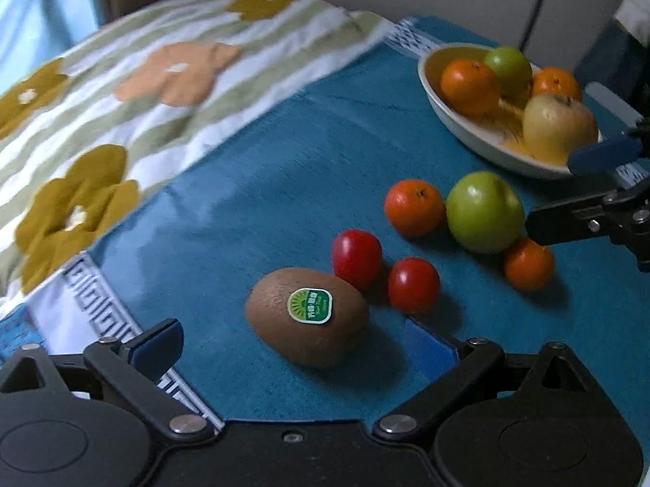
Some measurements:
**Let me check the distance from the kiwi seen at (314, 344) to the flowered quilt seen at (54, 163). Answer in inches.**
25.2 in.

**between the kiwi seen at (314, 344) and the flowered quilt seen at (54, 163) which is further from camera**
The flowered quilt.

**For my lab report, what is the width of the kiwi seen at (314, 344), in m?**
0.058 m.

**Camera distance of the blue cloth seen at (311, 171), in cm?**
26.3 cm.

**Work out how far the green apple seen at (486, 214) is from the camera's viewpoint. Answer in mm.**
185 mm.

